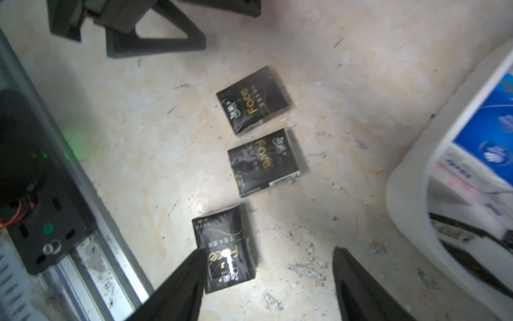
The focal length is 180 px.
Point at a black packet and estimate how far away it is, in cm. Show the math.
Pixel: (253, 100)
Edges: (226, 115), (279, 86)
Size in pixels = √((279 - 226)² + (115 - 86)²) = 60 px
True size ≈ 5.9 cm
Depth = focal length × true size / size in pixels = 180 × 5.9 / 60 = 17.7 cm
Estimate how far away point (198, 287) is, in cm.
9.0
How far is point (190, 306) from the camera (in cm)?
8.5
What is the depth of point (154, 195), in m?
0.195
